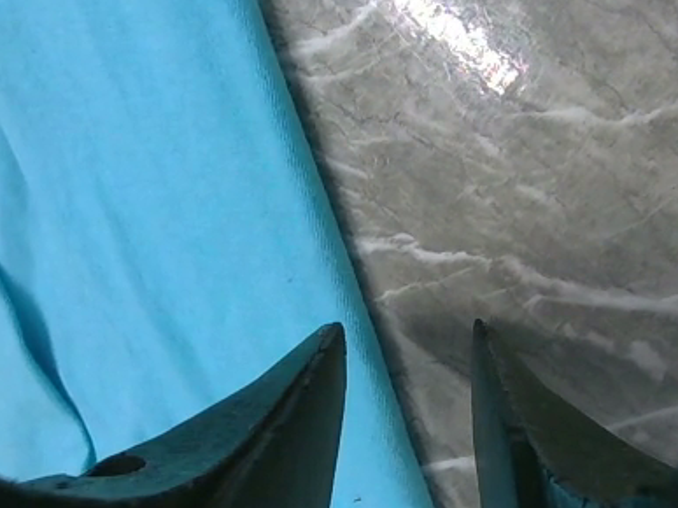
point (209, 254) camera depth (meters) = 0.186
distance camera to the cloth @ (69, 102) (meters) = 0.193
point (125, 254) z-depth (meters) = 0.206
